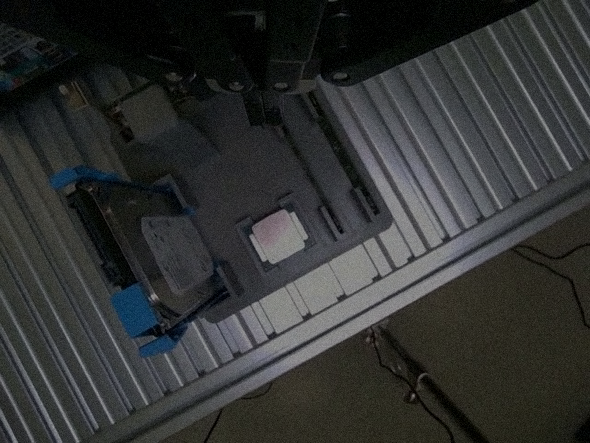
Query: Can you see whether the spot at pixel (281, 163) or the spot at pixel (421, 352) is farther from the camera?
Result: The spot at pixel (421, 352)
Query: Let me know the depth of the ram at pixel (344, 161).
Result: ~341 mm
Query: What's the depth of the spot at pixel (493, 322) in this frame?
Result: ~1154 mm
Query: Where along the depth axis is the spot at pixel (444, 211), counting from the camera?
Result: ~361 mm
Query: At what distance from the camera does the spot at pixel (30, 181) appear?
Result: ~364 mm
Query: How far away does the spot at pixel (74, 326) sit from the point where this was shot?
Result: ~363 mm
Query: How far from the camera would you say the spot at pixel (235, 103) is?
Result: ~353 mm
